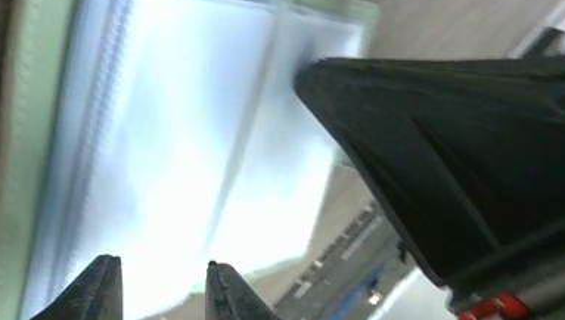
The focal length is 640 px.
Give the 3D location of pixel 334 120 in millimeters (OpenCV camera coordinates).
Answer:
(15, -12, 209)

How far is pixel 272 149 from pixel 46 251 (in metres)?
0.09

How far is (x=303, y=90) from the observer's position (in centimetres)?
20.9

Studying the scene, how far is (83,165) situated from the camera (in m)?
0.14

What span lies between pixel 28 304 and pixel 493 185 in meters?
0.13

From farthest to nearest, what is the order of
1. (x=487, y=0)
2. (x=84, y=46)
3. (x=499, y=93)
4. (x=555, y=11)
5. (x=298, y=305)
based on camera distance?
(x=555, y=11) > (x=487, y=0) > (x=298, y=305) > (x=499, y=93) > (x=84, y=46)

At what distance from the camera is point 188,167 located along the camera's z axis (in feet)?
0.58

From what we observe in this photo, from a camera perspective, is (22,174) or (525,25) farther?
(525,25)

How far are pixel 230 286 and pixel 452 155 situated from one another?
0.10m

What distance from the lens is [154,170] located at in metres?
0.16

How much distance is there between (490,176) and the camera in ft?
0.63

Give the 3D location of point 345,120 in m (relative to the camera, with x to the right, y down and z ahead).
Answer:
(0.019, -0.012, 0.207)

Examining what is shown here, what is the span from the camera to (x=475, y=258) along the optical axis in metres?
0.20

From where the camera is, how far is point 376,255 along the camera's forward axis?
376 millimetres

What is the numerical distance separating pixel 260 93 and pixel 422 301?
13.44 inches

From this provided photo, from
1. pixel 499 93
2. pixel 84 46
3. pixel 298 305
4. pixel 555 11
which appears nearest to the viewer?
pixel 84 46

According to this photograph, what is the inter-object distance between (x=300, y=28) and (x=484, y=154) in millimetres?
65

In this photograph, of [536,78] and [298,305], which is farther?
[298,305]

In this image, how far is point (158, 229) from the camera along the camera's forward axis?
0.17m

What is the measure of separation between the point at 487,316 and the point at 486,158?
0.04 metres

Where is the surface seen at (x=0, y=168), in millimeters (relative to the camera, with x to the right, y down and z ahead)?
(-60, 2, 127)

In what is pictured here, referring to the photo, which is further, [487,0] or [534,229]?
[487,0]

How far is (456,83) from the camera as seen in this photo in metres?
0.19
